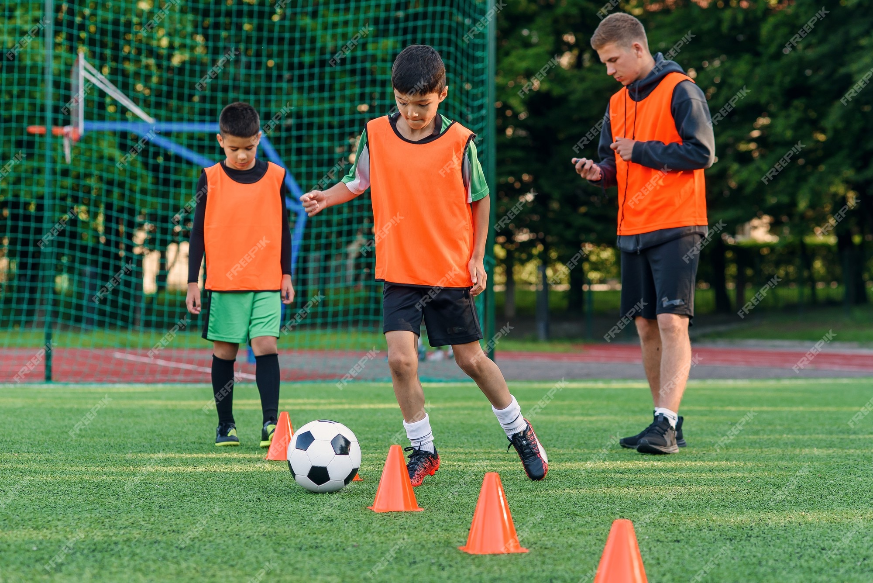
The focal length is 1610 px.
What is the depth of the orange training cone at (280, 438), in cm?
803.1
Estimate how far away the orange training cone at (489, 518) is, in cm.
471.1
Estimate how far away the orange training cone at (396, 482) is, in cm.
575.0
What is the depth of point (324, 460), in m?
6.32
